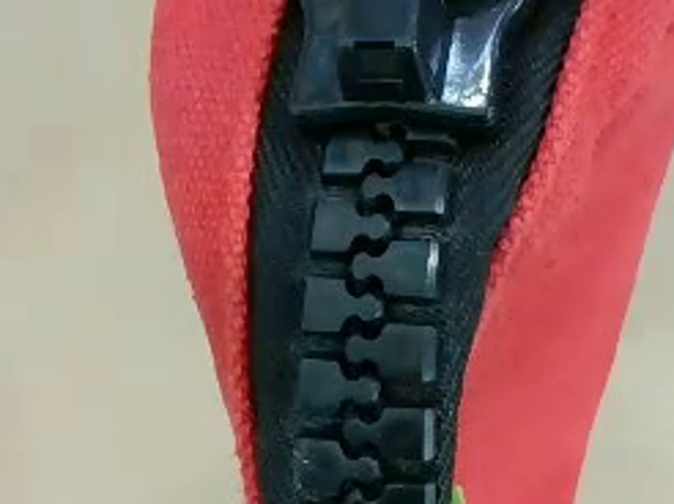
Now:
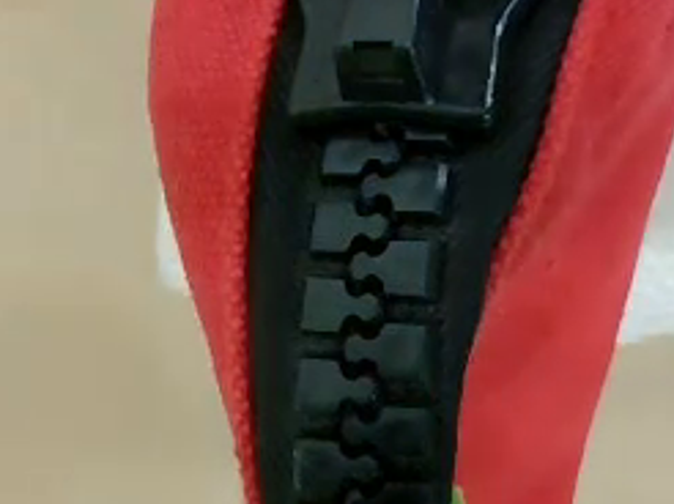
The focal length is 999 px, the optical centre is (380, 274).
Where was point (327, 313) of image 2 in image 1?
moved
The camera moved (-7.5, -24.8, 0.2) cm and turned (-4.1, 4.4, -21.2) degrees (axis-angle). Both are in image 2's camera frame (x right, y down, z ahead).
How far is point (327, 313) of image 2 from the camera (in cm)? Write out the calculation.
Match in image 1: it moved, so can't triangulate
Depth by eye: about 8.9 cm
